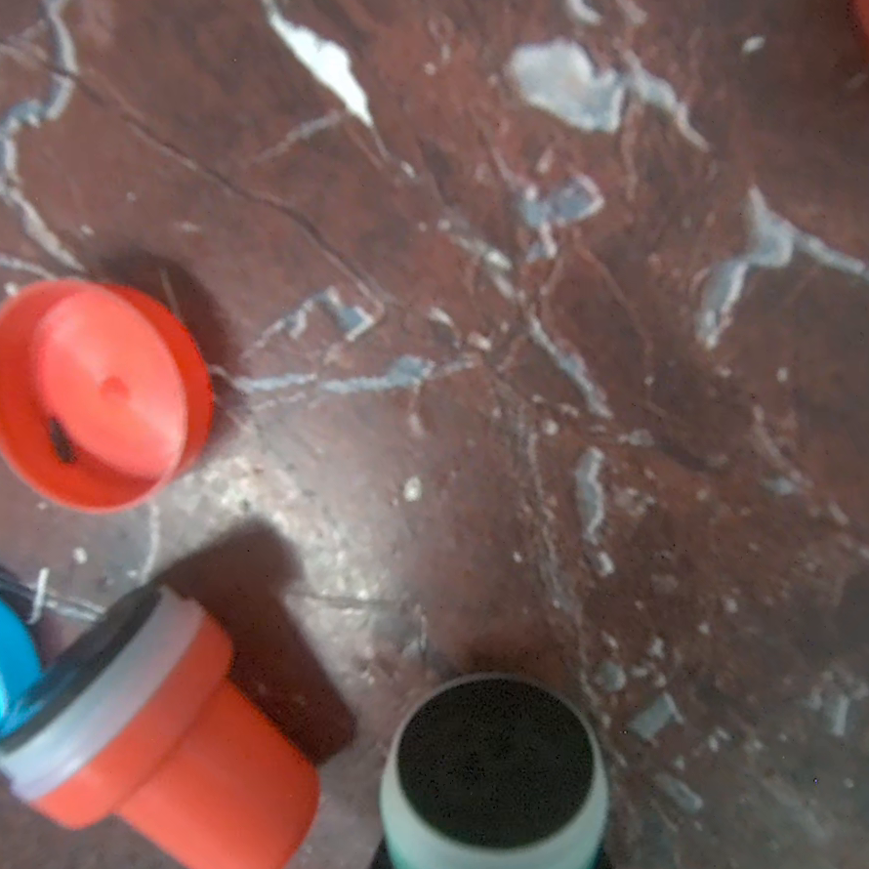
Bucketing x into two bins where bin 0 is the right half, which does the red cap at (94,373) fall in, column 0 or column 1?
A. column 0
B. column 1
B
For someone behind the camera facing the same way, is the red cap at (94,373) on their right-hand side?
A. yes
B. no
B
